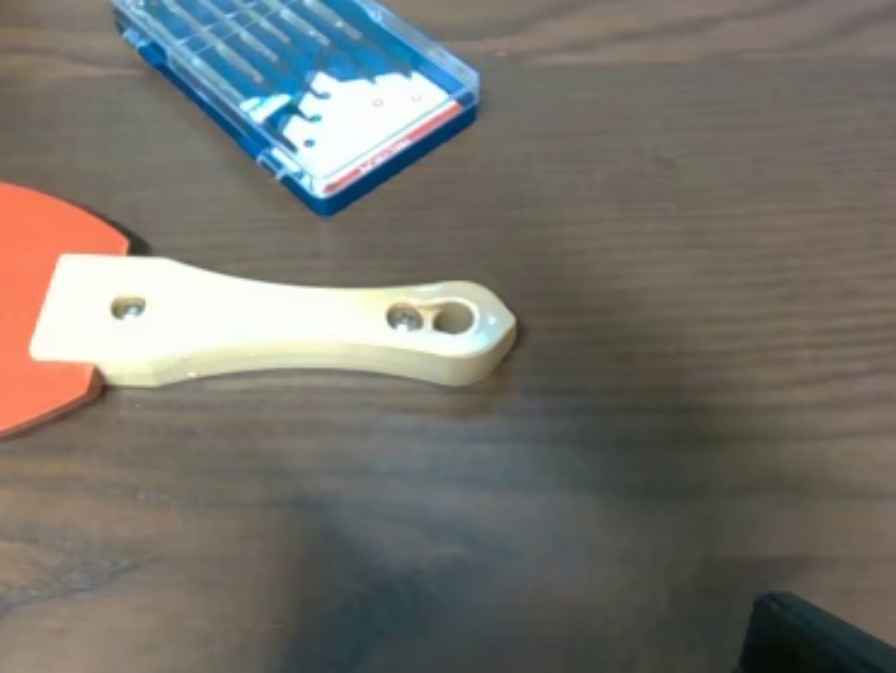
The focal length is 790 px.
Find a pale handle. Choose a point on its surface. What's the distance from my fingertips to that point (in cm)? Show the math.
Where the fingertips would meet: at (356, 660), depth ≈ 9.5 cm
Pale handle: at (151, 340), depth ≈ 21.1 cm
Ahead = object depth - fingertip depth = 21.1 - 9.5 = 11.6 cm
Right of the fingertips ≈ -5.5 cm
Down from the fingertips ≈ -4.3 cm
Straight-line distance = √(ahead² + right² + down²) = √(11.6² + (-5.5)² + (-4.3)²) = 13.5 cm
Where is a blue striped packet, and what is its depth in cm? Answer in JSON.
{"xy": [296, 71], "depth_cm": 27.2}
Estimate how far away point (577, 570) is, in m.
0.190
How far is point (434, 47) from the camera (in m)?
0.274
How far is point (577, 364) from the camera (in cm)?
21.8
